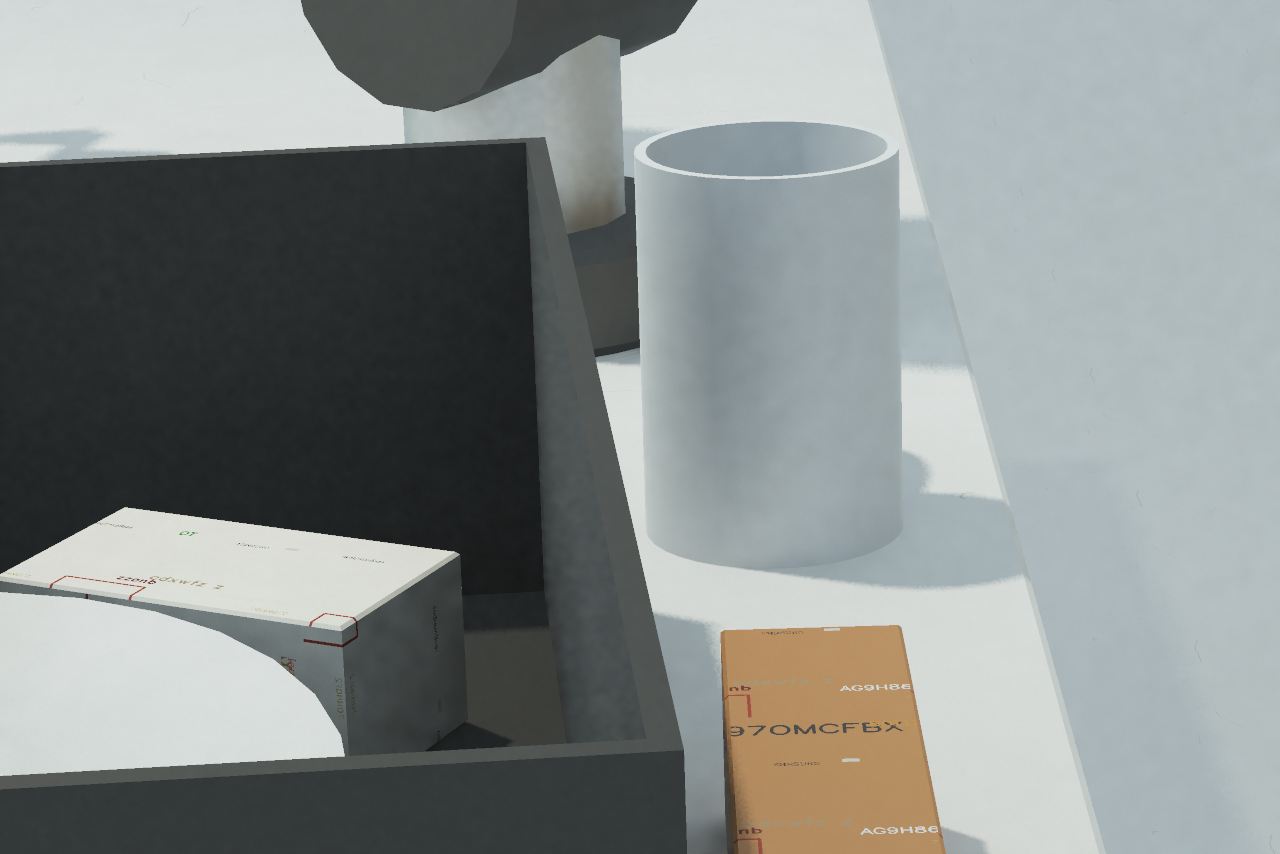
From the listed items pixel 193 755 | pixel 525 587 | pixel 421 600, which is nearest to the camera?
pixel 193 755

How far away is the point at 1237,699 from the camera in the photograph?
2530mm

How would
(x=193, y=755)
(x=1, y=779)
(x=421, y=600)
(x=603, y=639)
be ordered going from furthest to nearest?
1. (x=421, y=600)
2. (x=193, y=755)
3. (x=603, y=639)
4. (x=1, y=779)

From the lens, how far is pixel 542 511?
92.1 cm

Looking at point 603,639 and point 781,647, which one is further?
point 781,647

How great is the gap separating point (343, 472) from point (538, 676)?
8.2 cm

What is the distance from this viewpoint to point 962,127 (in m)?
4.242

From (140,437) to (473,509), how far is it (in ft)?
0.280

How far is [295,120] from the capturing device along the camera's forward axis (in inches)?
58.78

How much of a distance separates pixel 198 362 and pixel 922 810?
0.288 m

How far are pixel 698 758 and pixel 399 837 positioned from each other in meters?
0.313

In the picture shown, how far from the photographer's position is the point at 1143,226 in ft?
12.401

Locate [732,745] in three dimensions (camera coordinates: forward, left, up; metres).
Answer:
(0.727, -0.018, -0.063)

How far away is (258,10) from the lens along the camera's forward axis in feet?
5.657

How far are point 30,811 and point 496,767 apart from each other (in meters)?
0.066

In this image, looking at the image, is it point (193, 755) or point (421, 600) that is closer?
point (193, 755)

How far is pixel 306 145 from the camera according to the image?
144.9 cm

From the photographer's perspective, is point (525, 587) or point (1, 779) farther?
point (525, 587)

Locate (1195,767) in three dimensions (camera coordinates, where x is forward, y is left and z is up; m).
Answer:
(2.418, -0.365, -0.224)

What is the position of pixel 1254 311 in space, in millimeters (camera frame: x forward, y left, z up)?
(3461, -578, 109)

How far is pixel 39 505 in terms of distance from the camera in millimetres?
921

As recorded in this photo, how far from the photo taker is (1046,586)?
2758mm

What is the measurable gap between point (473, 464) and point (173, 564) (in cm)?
11.1
